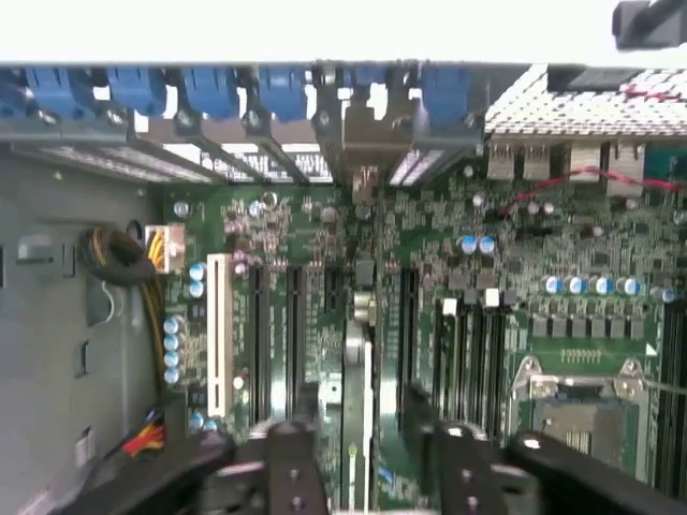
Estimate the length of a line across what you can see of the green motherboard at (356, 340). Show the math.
Physical span ~ 27.0 cm
Edge pixels: (178, 356), (669, 314)
Span in the image = sqrt((669 - 178)**2 + (356 - 314)**2) = 493 px
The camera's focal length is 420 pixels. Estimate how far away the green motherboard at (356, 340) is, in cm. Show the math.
Depth = focal length * physical span / span in the image = 420 * 27.0 / 493 = 23.0 cm
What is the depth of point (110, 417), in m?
0.20
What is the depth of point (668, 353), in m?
0.23
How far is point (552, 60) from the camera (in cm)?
7.8
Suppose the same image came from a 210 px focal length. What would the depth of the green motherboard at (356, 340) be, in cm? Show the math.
Depth = focal length * physical span / span in the image = 210 * 27.0 / 493 = 11.5 cm
